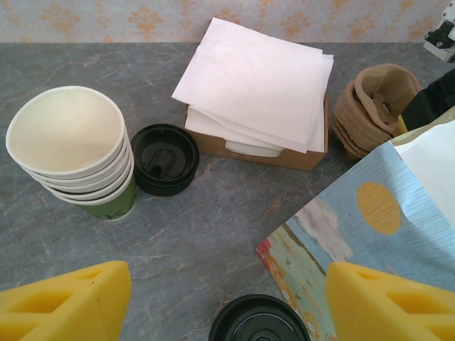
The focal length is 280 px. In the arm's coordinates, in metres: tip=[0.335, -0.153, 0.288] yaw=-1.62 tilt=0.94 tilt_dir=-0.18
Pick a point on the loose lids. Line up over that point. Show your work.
Loose lids: pixel (165, 157)
Spot straight below the gripper: (190, 304)
Gap right in the image ≈ -0.045 m
Gap up in the image ≈ 0.177 m
Image right, in the arm's axes = (cos(yaw), sin(yaw)) = (cos(-1.62), sin(-1.62)) = (-0.049, -0.999)
Image up, in the arm's axes = (-sin(yaw), cos(yaw)) = (0.999, -0.049)
Move = gap right × image right + gap up × image up = -0.045 × (-0.049, -0.999) + 0.177 × (0.999, -0.049) = (0.179, 0.036) m
Target = tip + move = (0.335, -0.153) + (0.179, 0.036) = (0.514, -0.117) m
Length of the move = √(0.179² + 0.036²) = 0.183 m
Already lined up (within 0.02 m)? 0.183 ≥ 0.02, so no
